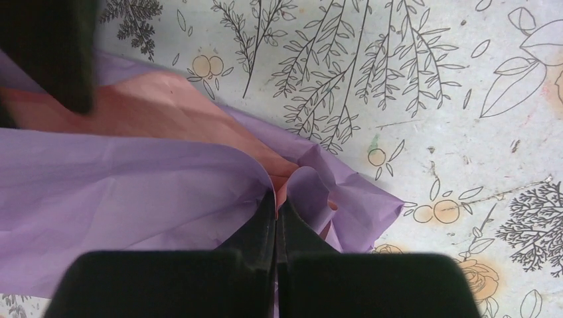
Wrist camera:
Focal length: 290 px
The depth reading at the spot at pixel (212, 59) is 134 millimeters.
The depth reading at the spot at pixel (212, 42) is 131 millimeters.
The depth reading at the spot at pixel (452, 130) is 119 millimeters.
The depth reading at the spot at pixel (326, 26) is 117 millimeters.
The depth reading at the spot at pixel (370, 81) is 120 millimeters.
